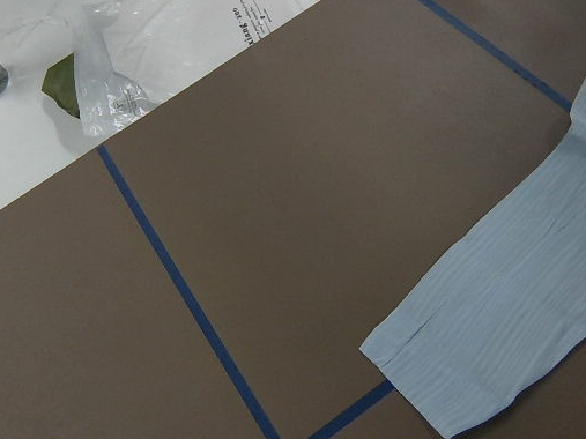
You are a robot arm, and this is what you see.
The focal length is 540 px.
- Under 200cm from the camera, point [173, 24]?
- yes
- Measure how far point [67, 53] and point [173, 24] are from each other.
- roughly 18.3cm
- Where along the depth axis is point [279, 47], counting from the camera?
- roughly 63.0cm
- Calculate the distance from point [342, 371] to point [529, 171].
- roughly 25.0cm
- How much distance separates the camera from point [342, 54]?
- roughly 60.5cm
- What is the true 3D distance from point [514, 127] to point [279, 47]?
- roughly 27.8cm
